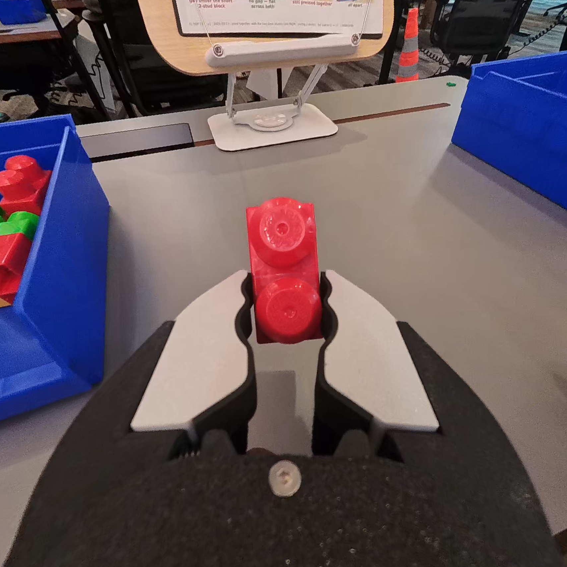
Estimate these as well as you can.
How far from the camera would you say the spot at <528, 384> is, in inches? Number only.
7.8
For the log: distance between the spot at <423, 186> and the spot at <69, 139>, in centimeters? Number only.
42.3
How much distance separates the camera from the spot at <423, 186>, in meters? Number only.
0.379
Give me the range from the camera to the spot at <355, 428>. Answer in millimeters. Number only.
65
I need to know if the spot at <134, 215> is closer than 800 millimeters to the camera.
Yes.
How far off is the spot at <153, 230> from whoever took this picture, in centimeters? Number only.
33.6
